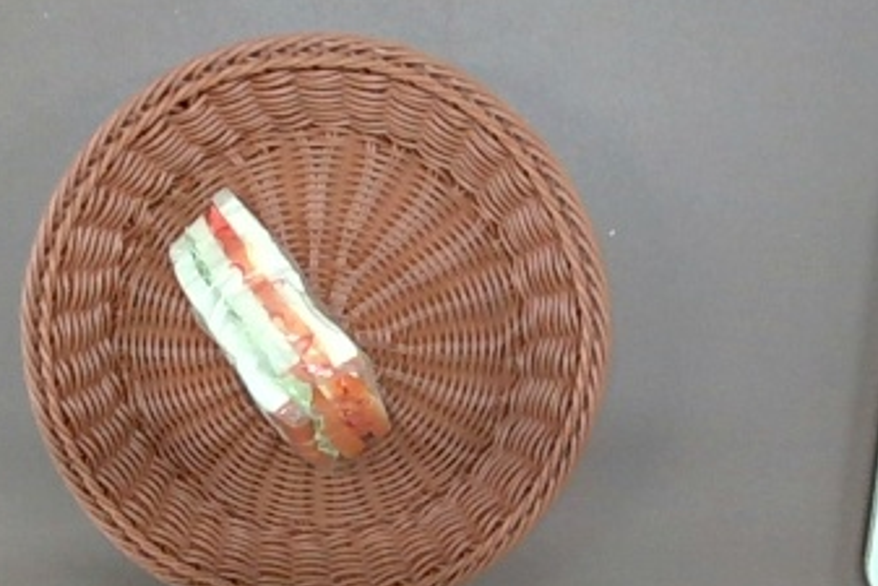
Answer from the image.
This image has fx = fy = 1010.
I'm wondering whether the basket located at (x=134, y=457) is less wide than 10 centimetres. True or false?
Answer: False.
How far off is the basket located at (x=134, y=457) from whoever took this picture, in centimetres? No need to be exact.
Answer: Around 55 centimetres.
